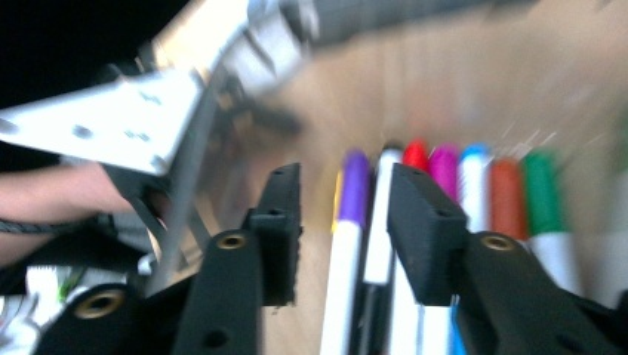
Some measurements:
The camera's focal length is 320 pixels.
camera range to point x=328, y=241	0.230 m
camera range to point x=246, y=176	0.281 m
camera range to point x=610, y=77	0.186 m
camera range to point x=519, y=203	0.168 m
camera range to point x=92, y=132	0.155 m
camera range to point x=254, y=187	0.273 m
